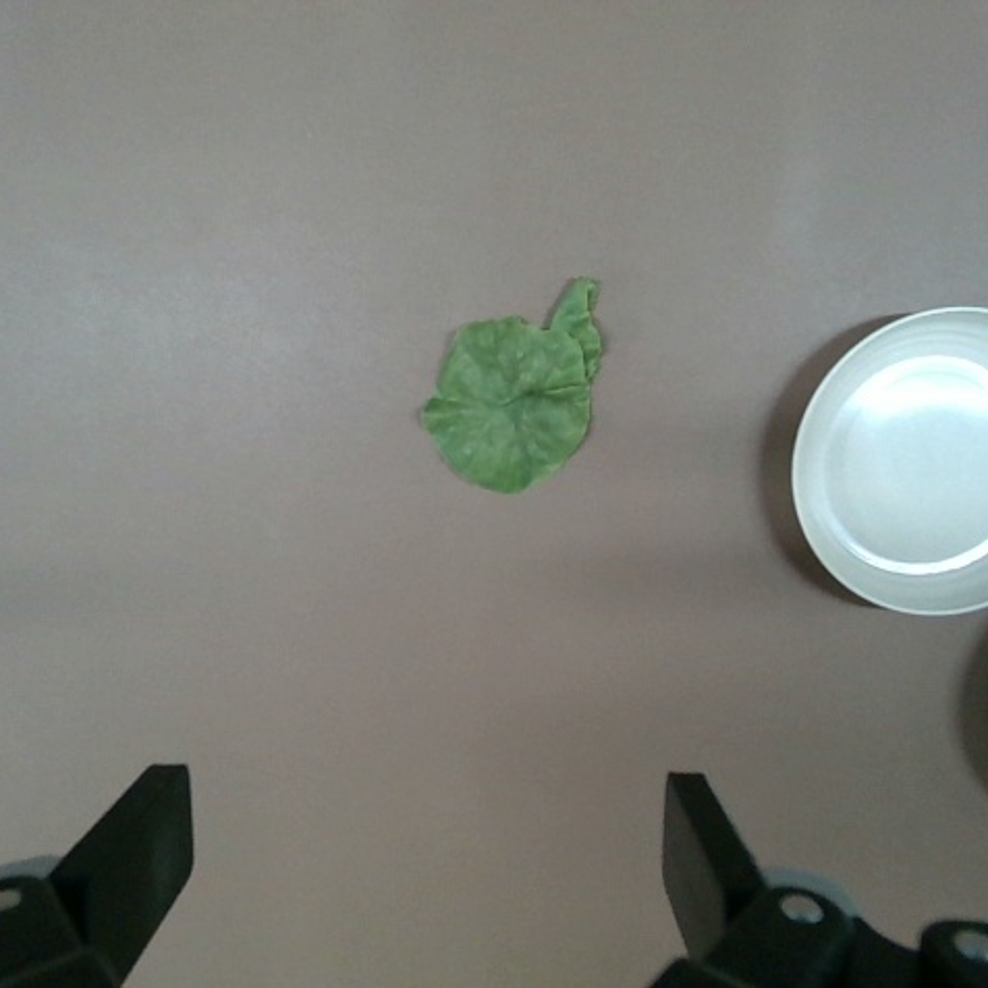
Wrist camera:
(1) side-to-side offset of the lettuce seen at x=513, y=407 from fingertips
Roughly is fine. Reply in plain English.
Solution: The arm's lateral step to align the jaws with the lettuce seen at x=513, y=407 is 32 mm right.
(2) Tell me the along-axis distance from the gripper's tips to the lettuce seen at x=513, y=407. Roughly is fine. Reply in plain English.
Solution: The lettuce seen at x=513, y=407 lies ahead of the gripper tips, along the gripper axis, by 373 mm.
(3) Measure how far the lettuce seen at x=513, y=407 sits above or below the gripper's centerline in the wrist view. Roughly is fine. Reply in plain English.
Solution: The up/down move of the end effector in its own frame that lines it up with the lettuce seen at x=513, y=407 is 95 mm up.
